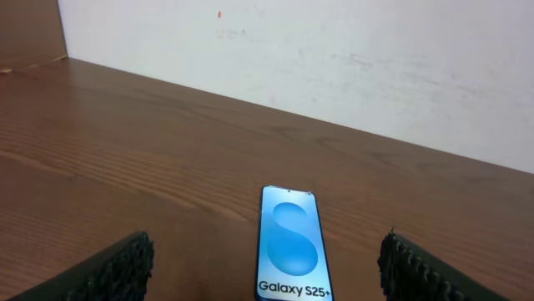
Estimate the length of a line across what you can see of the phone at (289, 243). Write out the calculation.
Real size ≈ 7.5 cm
Edges: (258, 243), (323, 243)
Size in pixels = 323 - 258 = 65 px
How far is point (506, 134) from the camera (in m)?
0.58
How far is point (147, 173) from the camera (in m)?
0.36
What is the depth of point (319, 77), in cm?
57.2
